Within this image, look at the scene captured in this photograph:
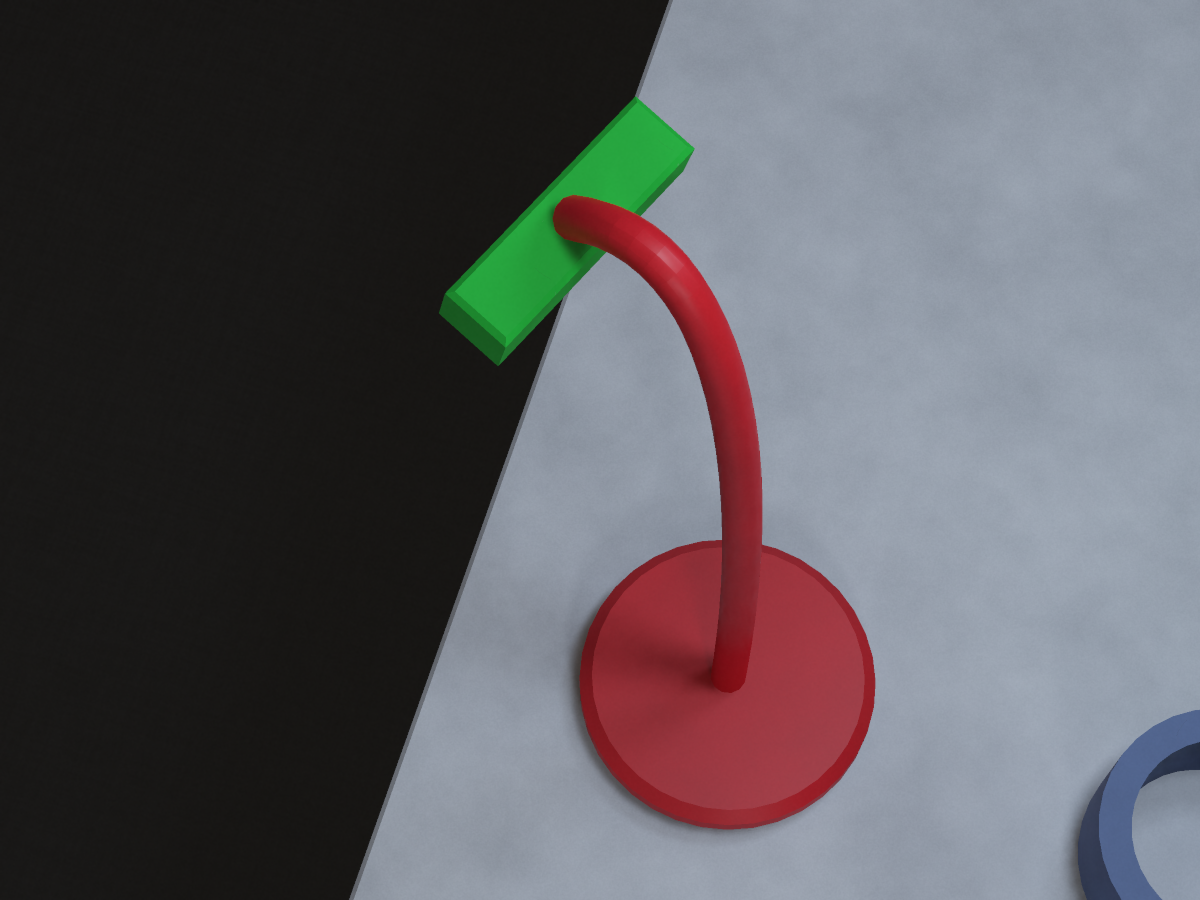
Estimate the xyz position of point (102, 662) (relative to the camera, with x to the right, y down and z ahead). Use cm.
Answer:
(-36.5, 15.6, 205.9)

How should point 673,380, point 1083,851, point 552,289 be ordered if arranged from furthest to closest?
point 673,380, point 1083,851, point 552,289

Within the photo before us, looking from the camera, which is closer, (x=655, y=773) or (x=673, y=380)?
(x=655, y=773)

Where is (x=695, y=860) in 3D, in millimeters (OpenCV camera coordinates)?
(39, 166, 1136)

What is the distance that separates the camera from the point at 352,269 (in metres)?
2.174

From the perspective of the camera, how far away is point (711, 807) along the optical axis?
112.5cm

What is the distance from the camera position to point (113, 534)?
2094 millimetres

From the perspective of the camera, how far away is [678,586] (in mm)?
1158

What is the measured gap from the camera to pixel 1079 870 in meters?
1.135

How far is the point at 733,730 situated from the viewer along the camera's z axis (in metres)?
1.137

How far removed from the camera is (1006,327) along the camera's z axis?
122.1cm

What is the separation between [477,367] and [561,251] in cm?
128.2

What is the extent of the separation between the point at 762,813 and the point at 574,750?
0.083m

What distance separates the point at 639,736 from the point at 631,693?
0.72 inches

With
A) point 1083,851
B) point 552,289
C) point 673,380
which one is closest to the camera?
point 552,289

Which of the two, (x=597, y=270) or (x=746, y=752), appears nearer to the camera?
(x=746, y=752)

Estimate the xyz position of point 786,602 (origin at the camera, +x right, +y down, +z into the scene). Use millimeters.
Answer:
(77, 63, 1156)

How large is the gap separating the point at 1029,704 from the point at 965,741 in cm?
3.1

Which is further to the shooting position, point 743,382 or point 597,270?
point 597,270

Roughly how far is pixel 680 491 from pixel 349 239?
103.3cm

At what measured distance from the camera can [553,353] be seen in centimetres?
121.4

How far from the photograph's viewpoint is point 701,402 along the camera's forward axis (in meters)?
1.207

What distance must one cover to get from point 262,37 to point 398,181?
0.169 m
